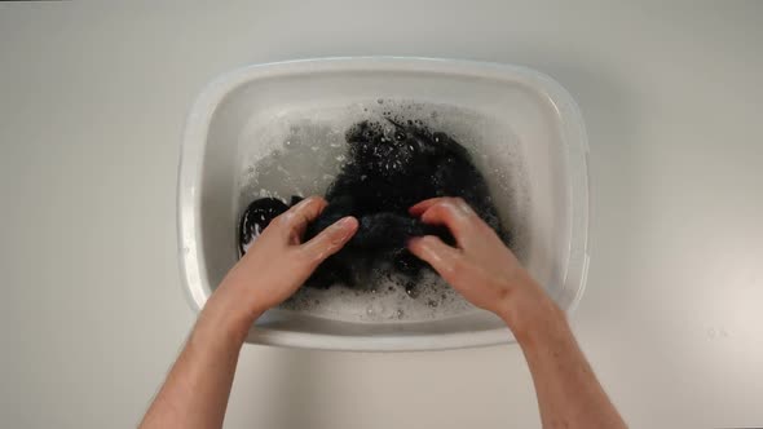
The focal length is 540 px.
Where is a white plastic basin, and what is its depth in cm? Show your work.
Position in the image: (364, 84)
Edges: (181, 181), (585, 181)
Size in pixels = 585 − 181 = 404 px
Physical size ≈ 41.0 cm
Depth = focal length × physical size ÷ size in pixels = 540 × 41.0 ÷ 404 = 54.8 cm
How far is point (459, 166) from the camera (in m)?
0.60
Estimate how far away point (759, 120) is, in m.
0.64
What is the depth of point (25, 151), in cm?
64.7
